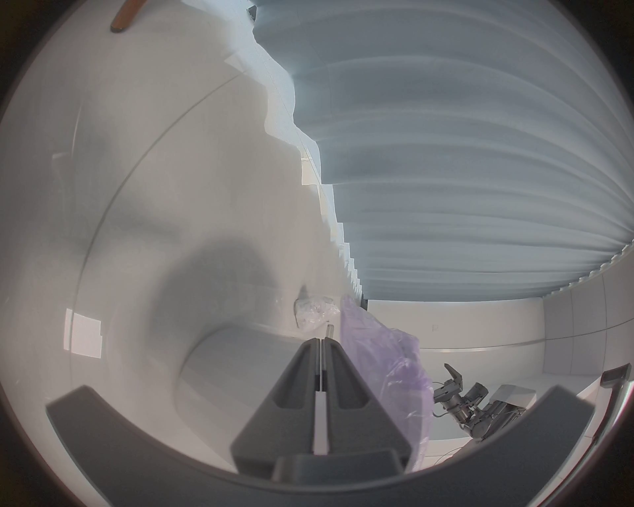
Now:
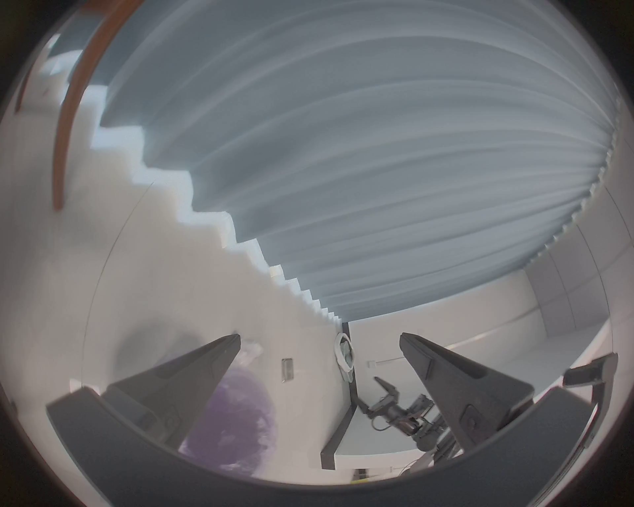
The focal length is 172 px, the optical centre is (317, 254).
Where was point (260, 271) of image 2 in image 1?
[325, 225]
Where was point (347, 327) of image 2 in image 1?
[366, 304]
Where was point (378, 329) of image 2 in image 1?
[394, 314]
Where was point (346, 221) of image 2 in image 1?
[442, 193]
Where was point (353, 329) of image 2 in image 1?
[371, 308]
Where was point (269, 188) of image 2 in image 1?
[393, 128]
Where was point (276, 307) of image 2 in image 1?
[329, 268]
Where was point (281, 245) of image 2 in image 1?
[363, 200]
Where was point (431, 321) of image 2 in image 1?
[446, 319]
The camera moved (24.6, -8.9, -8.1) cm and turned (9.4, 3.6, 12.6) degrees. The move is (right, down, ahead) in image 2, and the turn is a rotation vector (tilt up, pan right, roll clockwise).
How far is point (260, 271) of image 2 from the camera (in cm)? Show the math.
Match in image 1: (325, 225)
Lens distortion: small
Without the rotation = (325, 225) rotated by (-9.4, -3.6, -12.6) degrees = (311, 253)
Shift in x = 311 - 260 = 51 px
Pixels from centre = 311 - 317 = -6 px
Depth = (focal length × move right - pixels from centre × move ahead) / shift = (172 × 24.6 - (-6) × (-8.1)) / 51 = (4231.2 - 48.6) / 51 = 4182.6 / 51 = 82.0 cm
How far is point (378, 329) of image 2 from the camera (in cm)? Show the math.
Match in image 1: (394, 314)
Lens distortion: too large to triangulate
Depth by eye ≈ 193.6 cm
